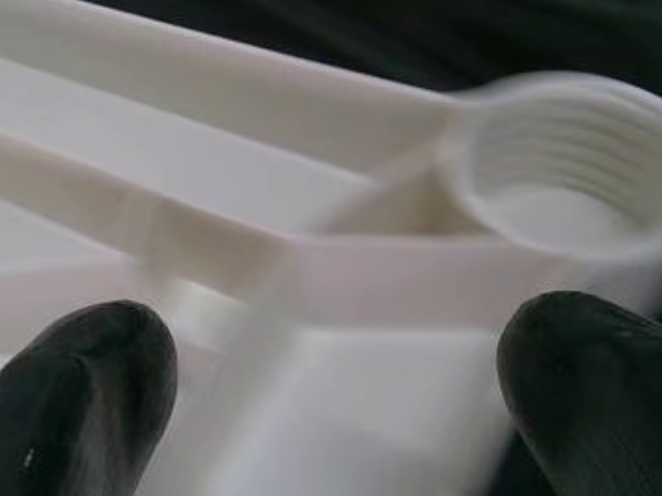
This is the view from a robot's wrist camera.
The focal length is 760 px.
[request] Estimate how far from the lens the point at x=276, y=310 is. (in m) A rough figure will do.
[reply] The point at x=276, y=310 is at a depth of 0.15 metres.
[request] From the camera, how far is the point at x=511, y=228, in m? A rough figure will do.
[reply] The distance from the camera to the point at x=511, y=228 is 0.15 metres.
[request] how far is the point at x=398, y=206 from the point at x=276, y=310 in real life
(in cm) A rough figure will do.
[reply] Going straight from the point at x=276, y=310 to the point at x=398, y=206 covers 4 centimetres.
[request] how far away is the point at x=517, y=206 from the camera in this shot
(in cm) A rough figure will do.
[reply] The point at x=517, y=206 appears at a camera distance of 16 centimetres.
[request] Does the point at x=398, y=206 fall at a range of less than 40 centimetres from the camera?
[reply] yes
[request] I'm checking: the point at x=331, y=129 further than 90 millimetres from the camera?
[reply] yes
